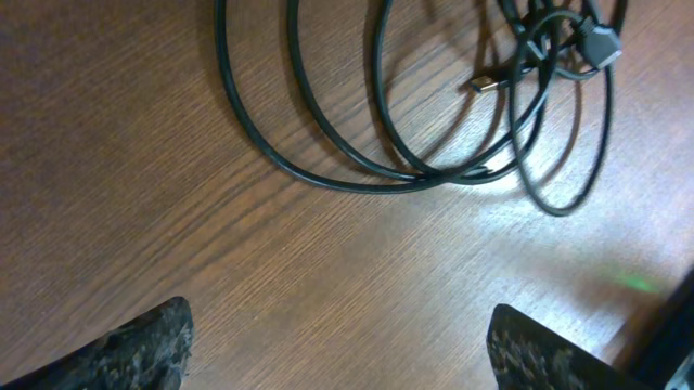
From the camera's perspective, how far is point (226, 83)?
179 millimetres

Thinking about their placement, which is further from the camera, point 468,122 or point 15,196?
point 468,122

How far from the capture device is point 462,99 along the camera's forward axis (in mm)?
233

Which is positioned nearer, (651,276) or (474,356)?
(474,356)

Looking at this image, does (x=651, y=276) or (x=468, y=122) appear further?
(x=651, y=276)

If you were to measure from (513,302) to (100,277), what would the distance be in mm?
268

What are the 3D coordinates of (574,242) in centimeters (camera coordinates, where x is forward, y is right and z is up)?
(28.2, 18.3, -3.8)

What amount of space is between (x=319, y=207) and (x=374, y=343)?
0.098 metres

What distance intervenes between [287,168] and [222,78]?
57 mm

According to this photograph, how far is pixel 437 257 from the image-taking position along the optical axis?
0.238m

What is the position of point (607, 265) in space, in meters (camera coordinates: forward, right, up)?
(0.299, 0.224, -0.060)

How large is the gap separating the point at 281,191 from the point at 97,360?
14.1 centimetres

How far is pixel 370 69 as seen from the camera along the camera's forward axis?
20.9cm

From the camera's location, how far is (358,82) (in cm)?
20.7

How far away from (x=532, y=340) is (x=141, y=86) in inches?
7.45

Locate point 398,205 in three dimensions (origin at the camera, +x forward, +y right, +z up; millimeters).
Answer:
(224, 32, -6)

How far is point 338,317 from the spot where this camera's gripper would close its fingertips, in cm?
12.9

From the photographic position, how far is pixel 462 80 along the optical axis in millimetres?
231

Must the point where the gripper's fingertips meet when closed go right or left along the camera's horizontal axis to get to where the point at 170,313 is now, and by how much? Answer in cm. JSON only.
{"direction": "left", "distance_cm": 4.1}

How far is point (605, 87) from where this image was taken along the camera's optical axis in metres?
0.277

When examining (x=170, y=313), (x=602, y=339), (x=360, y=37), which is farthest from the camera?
(x=602, y=339)

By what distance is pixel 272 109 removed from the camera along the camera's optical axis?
0.192 meters

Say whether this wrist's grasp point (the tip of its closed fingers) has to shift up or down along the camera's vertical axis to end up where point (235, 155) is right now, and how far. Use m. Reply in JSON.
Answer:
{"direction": "up", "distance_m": 0.055}

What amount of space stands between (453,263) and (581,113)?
158mm

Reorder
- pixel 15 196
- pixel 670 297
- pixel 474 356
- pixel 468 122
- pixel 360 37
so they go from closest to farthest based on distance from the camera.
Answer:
pixel 15 196 < pixel 360 37 < pixel 468 122 < pixel 474 356 < pixel 670 297

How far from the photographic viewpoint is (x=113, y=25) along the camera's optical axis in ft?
0.537

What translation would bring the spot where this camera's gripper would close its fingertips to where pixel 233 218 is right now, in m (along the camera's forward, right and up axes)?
(0.095, -0.061, 0.022)
